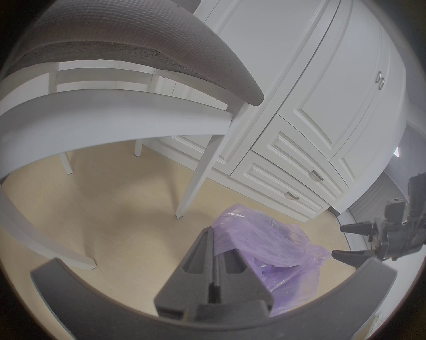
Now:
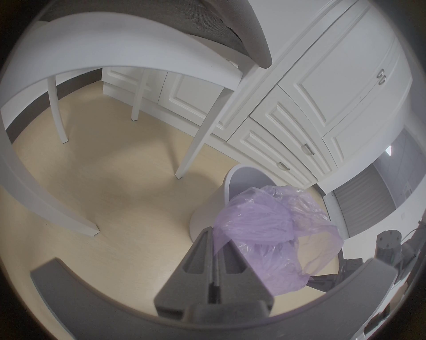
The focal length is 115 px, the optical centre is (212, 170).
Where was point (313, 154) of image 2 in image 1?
[322, 180]
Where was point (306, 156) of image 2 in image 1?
[315, 183]
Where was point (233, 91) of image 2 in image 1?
[224, 135]
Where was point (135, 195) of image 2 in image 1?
[133, 234]
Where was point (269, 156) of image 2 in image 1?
[275, 187]
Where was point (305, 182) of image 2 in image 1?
[316, 208]
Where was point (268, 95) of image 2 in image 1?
[268, 126]
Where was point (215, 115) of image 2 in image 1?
[208, 160]
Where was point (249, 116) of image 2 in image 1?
[251, 149]
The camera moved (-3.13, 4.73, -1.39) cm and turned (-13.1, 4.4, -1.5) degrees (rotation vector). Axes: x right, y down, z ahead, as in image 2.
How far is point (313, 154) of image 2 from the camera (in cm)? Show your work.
Same point in image 1: (322, 180)
Lens distortion: too large to triangulate
Depth ~ 53.4 cm
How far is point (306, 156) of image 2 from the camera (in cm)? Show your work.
Same point in image 1: (315, 183)
Lens distortion: too large to triangulate
Depth ~ 56.6 cm
